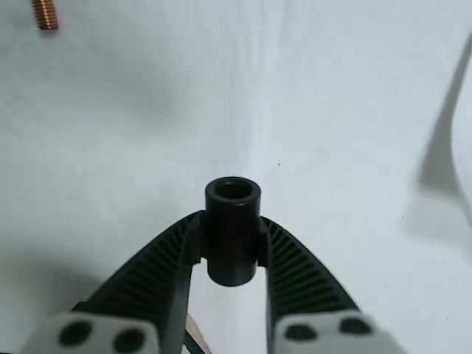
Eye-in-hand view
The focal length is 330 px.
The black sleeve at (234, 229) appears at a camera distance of 0.124 m.
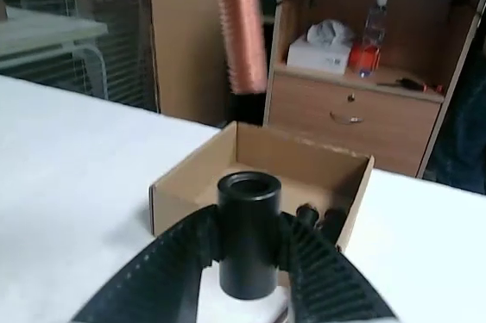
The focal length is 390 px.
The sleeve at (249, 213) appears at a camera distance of 0.121 m.
